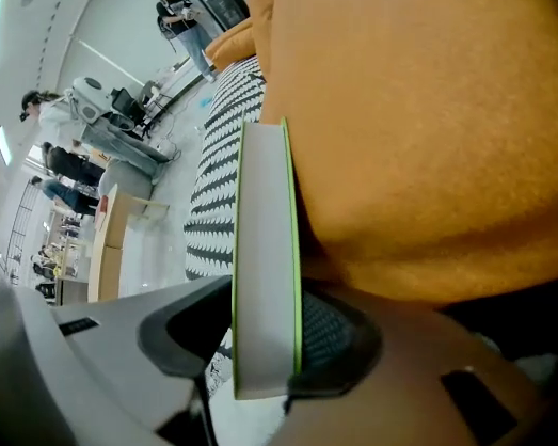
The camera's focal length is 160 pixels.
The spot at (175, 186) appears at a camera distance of 1.30m.
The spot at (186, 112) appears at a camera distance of 1.77m.
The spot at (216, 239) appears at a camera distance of 0.38m.
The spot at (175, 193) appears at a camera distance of 1.27m.
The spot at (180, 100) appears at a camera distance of 2.12m.
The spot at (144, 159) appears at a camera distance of 1.30m.
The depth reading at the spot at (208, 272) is 0.37m.
